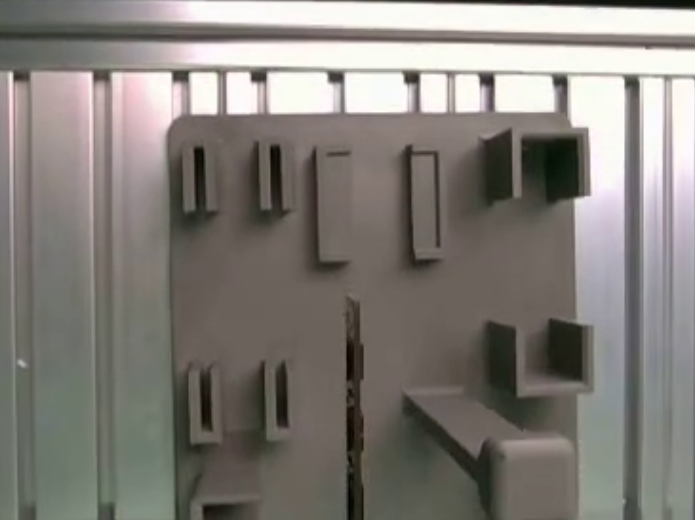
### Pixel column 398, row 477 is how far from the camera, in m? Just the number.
0.389

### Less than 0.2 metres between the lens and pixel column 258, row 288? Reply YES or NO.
NO.

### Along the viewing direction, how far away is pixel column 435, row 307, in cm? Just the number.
38.8

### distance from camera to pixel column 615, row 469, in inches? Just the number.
16.1

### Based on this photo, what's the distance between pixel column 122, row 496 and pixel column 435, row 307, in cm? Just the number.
18.6

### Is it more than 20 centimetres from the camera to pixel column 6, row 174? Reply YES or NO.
YES.

